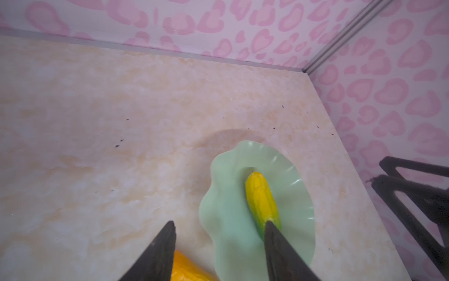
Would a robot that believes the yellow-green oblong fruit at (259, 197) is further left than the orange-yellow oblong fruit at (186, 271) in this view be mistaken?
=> Yes.
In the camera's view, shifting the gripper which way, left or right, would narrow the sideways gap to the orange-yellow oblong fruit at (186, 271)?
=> Left.
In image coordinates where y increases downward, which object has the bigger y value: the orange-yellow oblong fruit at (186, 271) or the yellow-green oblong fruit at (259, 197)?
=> The orange-yellow oblong fruit.
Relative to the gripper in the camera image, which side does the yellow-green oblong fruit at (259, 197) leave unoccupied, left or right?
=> Left.
